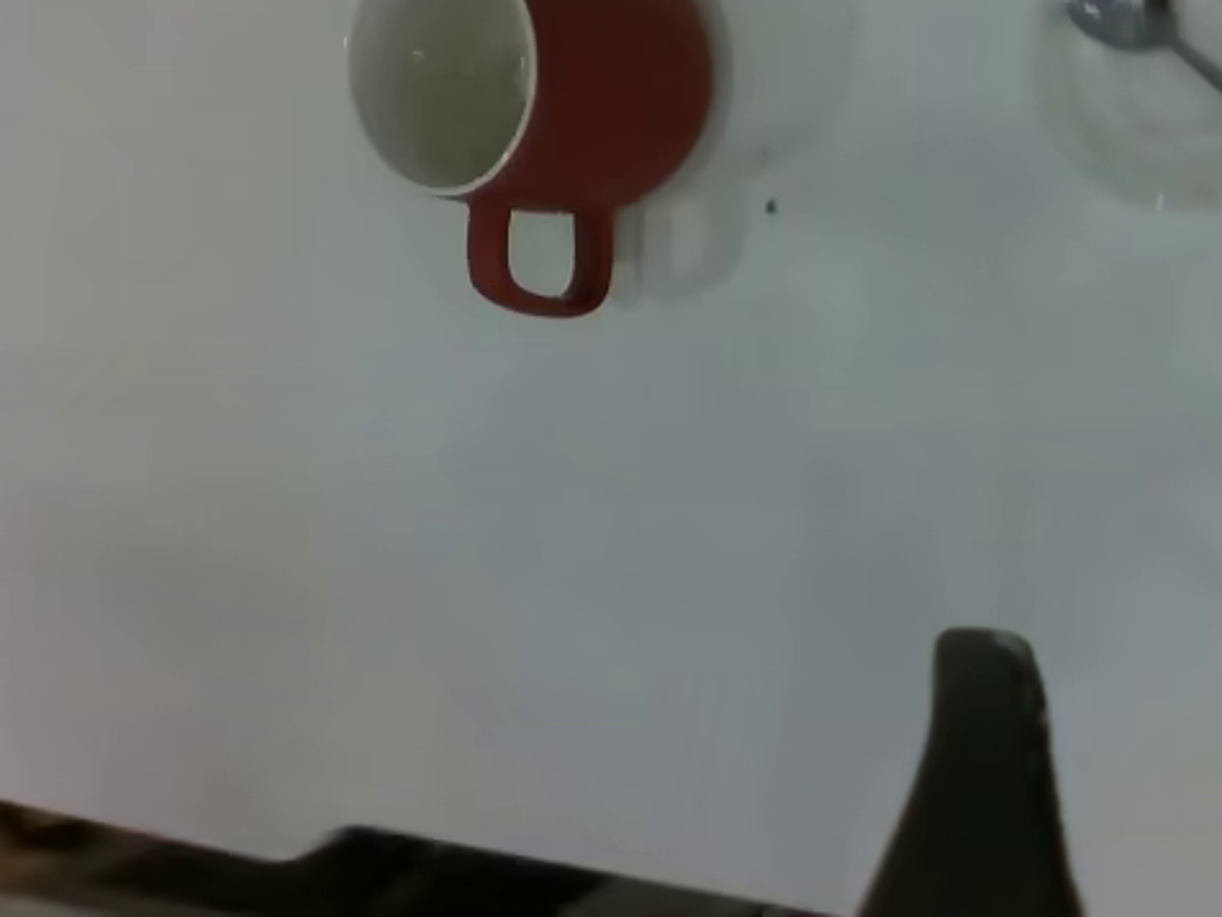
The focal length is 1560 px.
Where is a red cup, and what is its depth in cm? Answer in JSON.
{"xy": [573, 29], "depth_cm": 44.8}
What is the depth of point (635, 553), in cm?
55.0
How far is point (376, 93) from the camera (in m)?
0.478
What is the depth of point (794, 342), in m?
0.505
